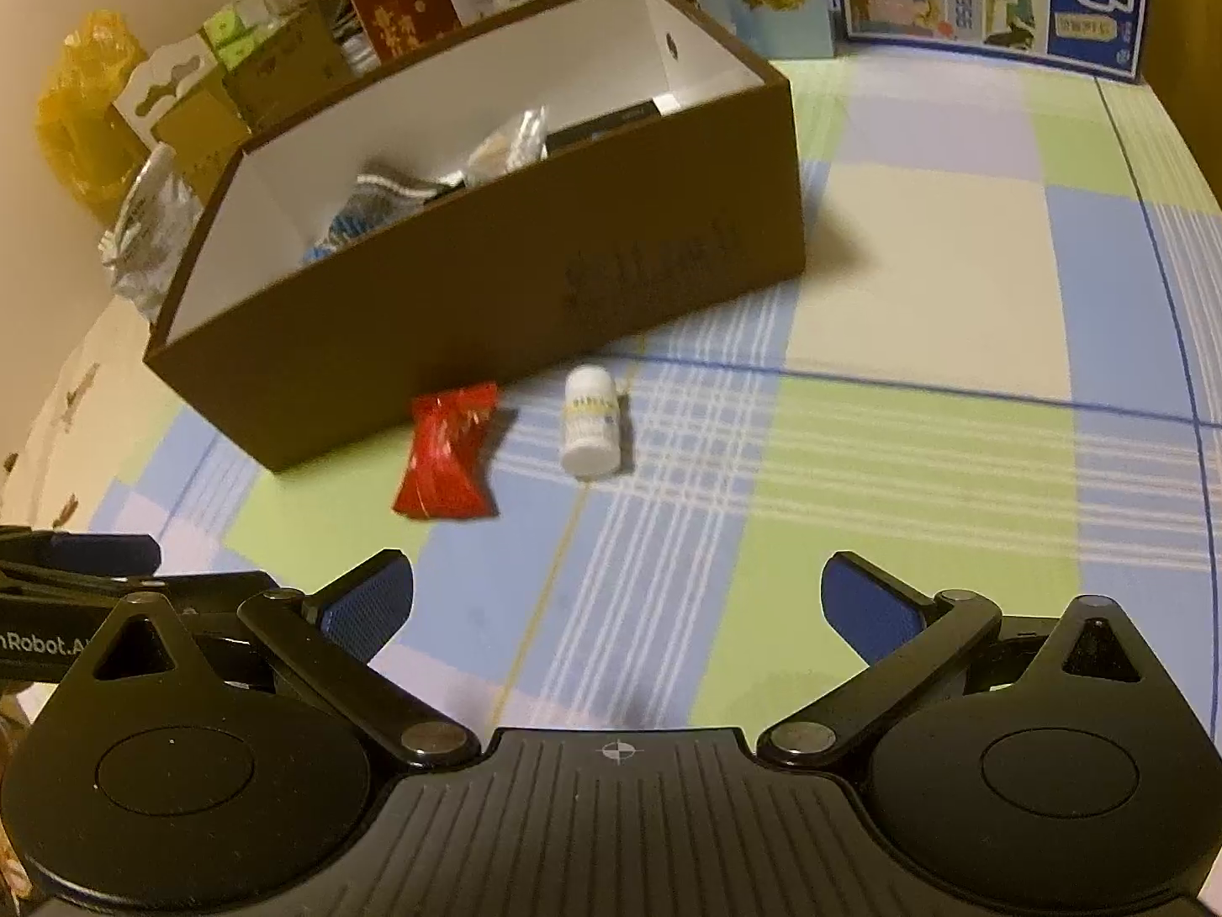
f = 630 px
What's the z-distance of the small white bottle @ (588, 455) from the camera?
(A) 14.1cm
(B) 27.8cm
B
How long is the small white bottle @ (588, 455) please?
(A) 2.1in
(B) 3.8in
A
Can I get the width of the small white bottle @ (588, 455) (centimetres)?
2.6cm
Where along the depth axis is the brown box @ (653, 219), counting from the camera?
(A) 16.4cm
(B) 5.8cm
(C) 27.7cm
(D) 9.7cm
C
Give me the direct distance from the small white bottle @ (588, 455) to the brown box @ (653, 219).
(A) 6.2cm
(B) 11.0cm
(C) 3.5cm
B
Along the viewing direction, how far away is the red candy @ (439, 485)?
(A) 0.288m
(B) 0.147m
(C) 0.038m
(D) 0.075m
A
